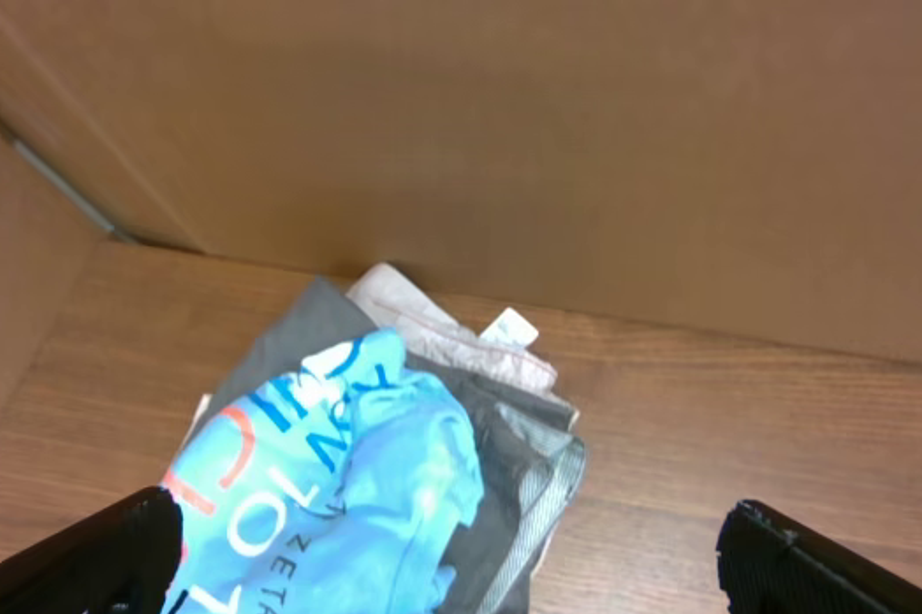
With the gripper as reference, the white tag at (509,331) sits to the right.
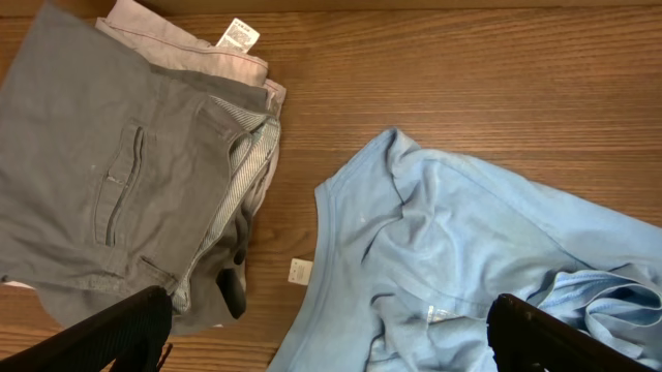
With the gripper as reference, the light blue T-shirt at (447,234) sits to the right.
